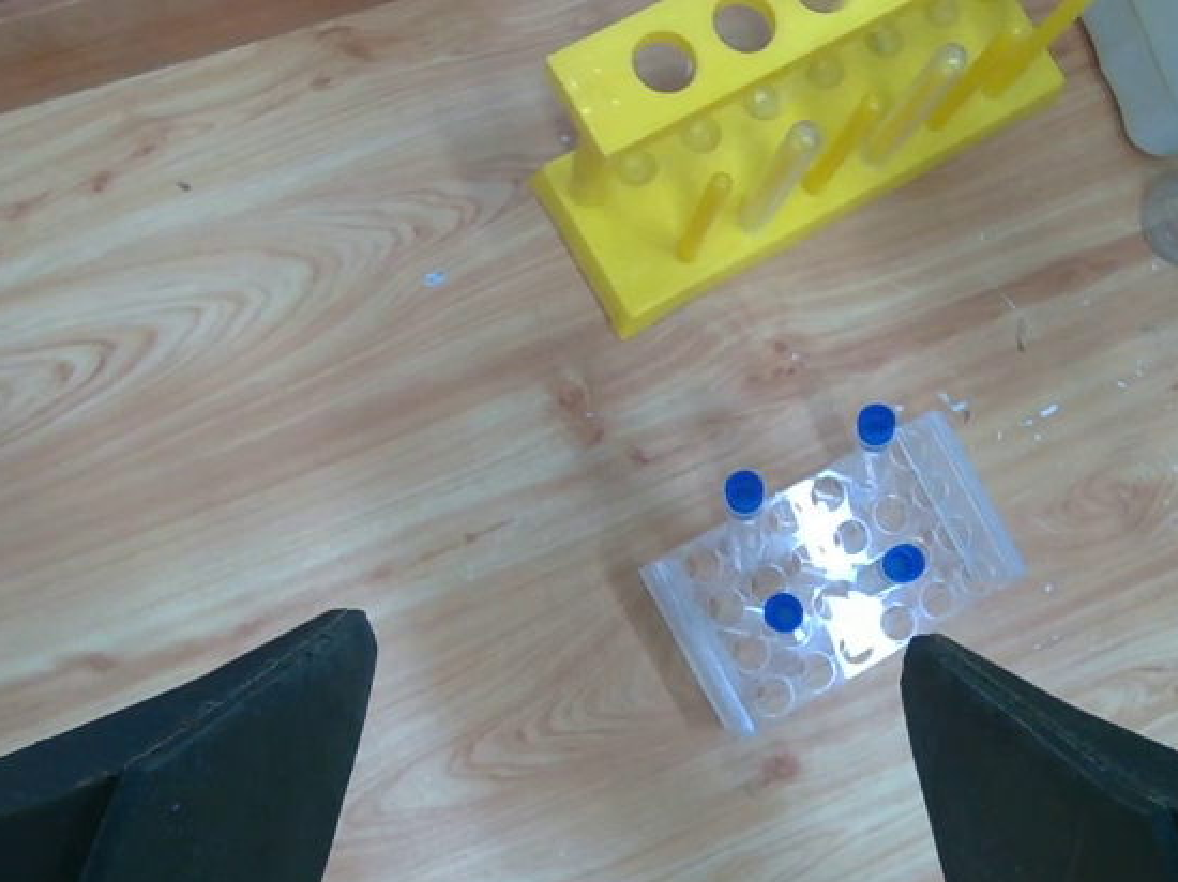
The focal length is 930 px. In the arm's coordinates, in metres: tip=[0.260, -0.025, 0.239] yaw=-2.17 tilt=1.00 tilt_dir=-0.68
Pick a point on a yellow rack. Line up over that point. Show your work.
Yellow rack: pixel (806, 129)
Going straight down, the gripper lands at: (574, 636)
Error right in the image ≈ 0.070 m
Error up in the image ≈ 0.171 m
Image right, in the arm's axes = (cos(yaw), sin(yaw)) = (cos(-2.17), sin(-2.17)) = (-0.564, -0.826)
Image up, in the arm's axes = (-sin(yaw), cos(yaw)) = (0.826, -0.564)
Move = error right × image right + error up × image up = 0.070 × (-0.564, -0.826) + 0.171 × (0.826, -0.564) = (0.102, -0.154) m
Target = tip + move = (0.260, -0.025) + (0.102, -0.154) = (0.362, -0.179) m
Length of the move = √(0.102² + (-0.154)²) = 0.185 m
Lined up already (within 0.02 m)? 0.185 ≥ 0.02, so no
